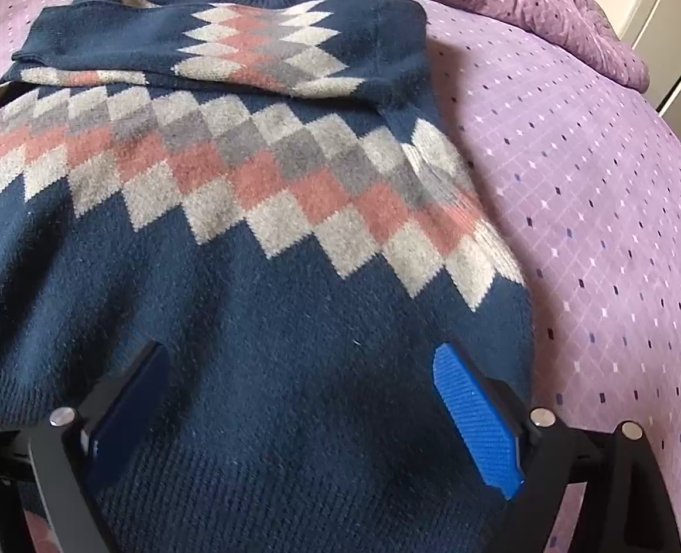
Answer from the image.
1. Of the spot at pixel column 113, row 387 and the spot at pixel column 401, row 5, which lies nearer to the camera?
The spot at pixel column 113, row 387
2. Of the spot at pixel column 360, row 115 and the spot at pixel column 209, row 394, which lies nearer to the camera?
The spot at pixel column 209, row 394
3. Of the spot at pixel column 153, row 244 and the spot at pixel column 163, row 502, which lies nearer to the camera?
The spot at pixel column 163, row 502
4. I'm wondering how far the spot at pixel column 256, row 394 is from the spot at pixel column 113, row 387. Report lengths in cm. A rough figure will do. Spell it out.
Nine centimetres
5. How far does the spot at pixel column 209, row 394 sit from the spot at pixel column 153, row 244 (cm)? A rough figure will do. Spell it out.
Nine centimetres
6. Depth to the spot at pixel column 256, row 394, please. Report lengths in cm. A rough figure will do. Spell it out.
Seventeen centimetres
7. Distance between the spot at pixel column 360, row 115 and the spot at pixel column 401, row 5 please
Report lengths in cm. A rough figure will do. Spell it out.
Eighteen centimetres
